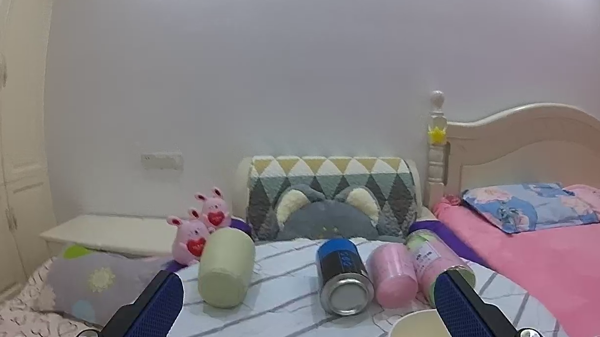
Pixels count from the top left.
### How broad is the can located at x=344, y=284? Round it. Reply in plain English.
Close to 6cm.

